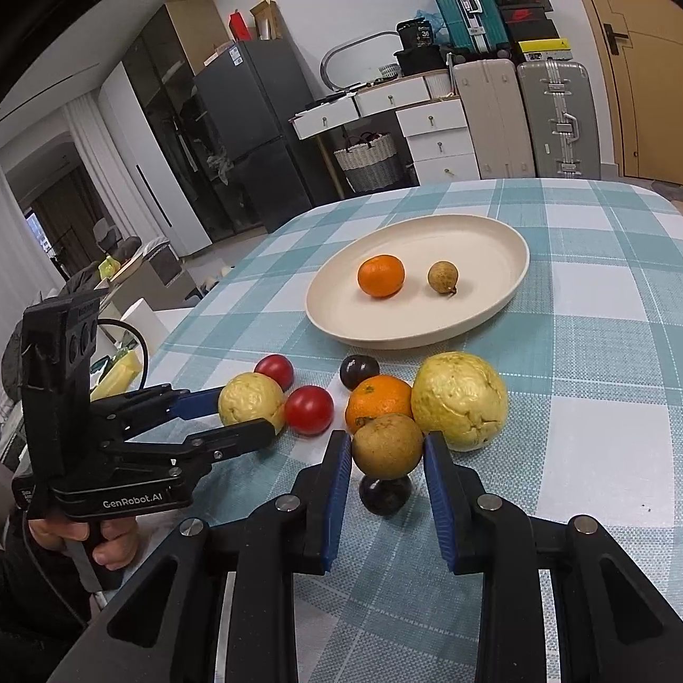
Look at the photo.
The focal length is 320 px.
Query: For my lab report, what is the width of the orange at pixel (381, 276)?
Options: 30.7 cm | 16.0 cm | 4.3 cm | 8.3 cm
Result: 4.3 cm
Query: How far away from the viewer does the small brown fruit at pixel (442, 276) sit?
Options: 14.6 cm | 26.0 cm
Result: 26.0 cm
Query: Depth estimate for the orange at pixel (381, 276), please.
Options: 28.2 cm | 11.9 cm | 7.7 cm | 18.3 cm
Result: 28.2 cm
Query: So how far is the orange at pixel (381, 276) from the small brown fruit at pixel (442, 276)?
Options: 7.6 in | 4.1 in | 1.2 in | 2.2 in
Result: 2.2 in
